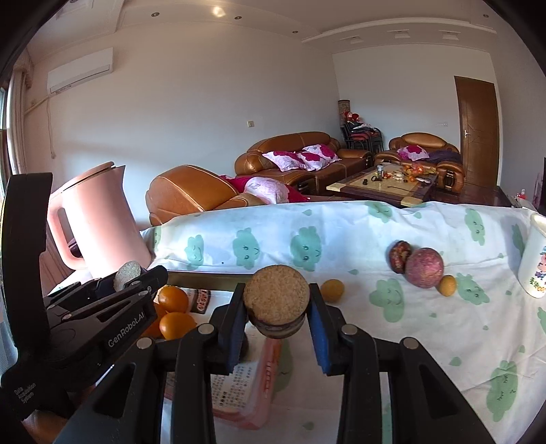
How much distance separates the camera from the spot at pixel (x=125, y=214)? I need it in metres.
0.31 m
Say whether the spot at pixel (x=208, y=141) sits closer to the lens than the spot at pixel (x=338, y=105) does.
yes
What's the distance to the spot at pixel (x=306, y=81) from the camera position? I need it in metres.
3.03 m
